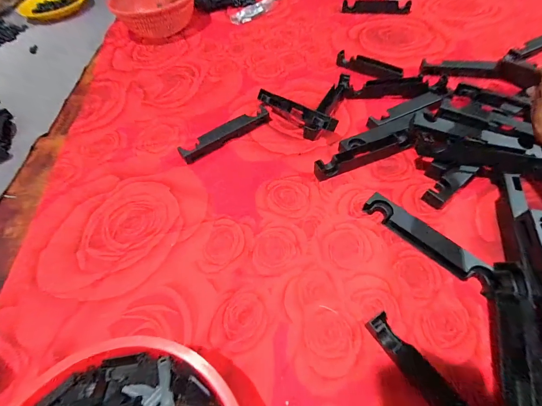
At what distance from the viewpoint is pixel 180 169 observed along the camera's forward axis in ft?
1.579

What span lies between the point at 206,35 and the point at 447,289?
2.873 feet

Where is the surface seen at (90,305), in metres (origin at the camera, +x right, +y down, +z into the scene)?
(-0.248, 0.141, 0.353)

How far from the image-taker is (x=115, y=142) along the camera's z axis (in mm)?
534

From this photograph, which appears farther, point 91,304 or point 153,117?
point 153,117

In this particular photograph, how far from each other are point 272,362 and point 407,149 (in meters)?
0.420

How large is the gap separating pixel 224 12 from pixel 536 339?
1082mm

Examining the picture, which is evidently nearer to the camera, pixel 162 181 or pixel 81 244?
pixel 81 244

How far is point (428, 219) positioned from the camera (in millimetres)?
399

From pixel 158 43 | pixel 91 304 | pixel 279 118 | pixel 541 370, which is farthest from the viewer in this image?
pixel 158 43

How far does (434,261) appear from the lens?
36.2 centimetres

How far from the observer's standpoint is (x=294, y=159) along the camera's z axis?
0.479 meters

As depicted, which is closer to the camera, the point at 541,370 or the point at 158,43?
the point at 541,370

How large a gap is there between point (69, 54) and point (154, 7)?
518 mm

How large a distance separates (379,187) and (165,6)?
2.874 ft

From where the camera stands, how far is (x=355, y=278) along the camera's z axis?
0.356 meters

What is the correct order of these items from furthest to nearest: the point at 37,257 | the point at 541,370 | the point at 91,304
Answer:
1. the point at 37,257
2. the point at 91,304
3. the point at 541,370

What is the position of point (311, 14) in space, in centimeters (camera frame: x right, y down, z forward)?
(12.8, -59.8, 81.6)

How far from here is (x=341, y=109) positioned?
1.822ft

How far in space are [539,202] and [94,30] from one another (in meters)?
1.543

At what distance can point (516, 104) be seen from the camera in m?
0.467

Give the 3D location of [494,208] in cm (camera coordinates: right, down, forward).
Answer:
(35.1, 0.9, 40.4)

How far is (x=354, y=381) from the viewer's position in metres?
0.291
